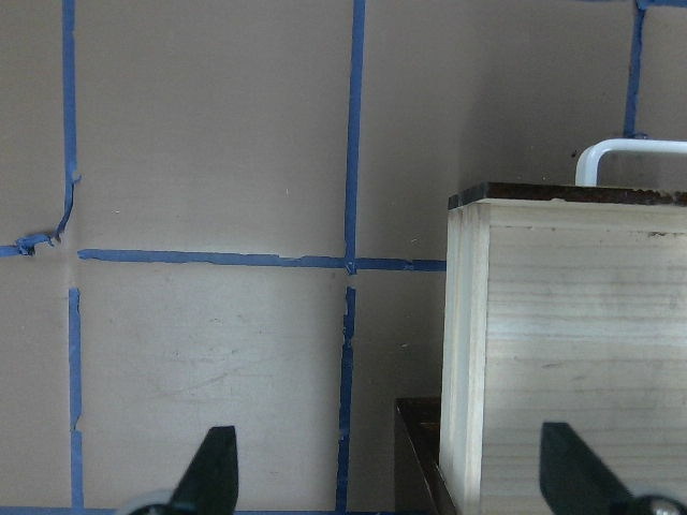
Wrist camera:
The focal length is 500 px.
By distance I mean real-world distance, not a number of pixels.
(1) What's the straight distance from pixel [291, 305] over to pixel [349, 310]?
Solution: 5.2 cm
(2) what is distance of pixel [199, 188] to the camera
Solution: Somewhere near 43.5 cm.
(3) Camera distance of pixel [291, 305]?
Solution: Estimated at 44.8 cm.
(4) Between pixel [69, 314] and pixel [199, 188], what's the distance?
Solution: About 16.1 cm, straight-line.
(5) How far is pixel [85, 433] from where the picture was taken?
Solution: It's roughly 45.1 cm from the lens.
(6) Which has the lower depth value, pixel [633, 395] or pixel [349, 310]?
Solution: It's pixel [633, 395].
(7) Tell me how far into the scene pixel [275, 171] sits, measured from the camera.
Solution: Roughly 43.6 cm.
